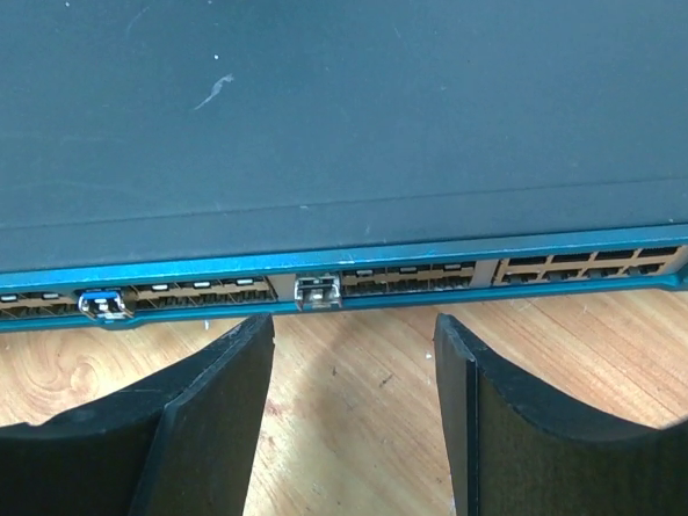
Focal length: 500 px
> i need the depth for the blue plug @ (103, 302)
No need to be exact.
6 in
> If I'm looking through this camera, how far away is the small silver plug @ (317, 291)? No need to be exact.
6 in
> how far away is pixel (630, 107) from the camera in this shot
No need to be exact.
6 in
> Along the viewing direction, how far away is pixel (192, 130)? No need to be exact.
7 in
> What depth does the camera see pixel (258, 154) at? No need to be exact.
7 in
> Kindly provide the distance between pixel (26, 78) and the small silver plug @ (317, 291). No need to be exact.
6 in
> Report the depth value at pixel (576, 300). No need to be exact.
7 in
